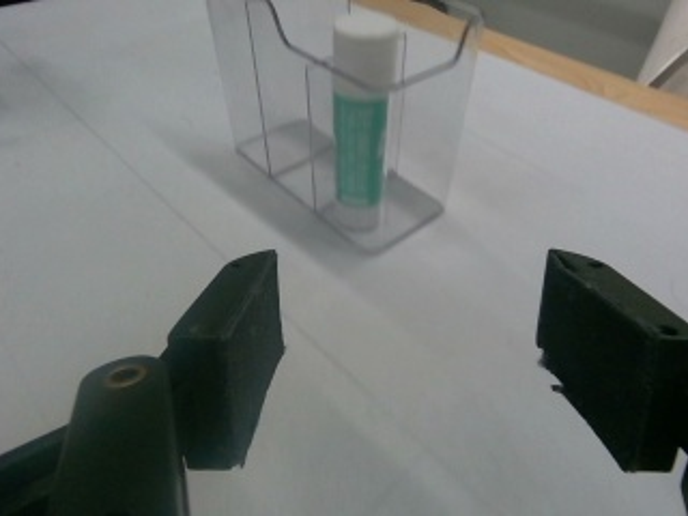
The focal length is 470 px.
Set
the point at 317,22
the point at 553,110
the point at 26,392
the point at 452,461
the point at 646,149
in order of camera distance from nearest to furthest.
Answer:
the point at 452,461, the point at 26,392, the point at 317,22, the point at 646,149, the point at 553,110

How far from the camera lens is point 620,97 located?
0.382 m

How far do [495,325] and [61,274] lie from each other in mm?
202

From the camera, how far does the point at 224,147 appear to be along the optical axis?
0.298 m

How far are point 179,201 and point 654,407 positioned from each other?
244 mm

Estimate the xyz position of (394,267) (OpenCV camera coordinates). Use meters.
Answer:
(0.025, 0.005, 0.225)

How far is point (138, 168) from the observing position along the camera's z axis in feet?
0.928

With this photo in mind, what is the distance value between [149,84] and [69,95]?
5.4 centimetres

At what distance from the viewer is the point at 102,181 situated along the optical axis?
27.4 centimetres

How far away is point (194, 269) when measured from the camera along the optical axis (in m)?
0.226

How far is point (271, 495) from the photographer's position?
15.5 centimetres

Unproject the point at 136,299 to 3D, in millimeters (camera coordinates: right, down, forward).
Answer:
(-92, 19, 212)

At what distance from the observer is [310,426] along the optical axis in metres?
0.171

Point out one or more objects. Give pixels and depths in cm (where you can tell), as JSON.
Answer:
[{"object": "glue stick", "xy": [362, 119], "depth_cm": 18.8}, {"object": "clear plastic holder", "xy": [420, 162]}]

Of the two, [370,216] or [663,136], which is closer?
[370,216]

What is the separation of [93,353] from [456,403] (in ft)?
0.477

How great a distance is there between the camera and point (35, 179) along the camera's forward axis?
0.901 feet
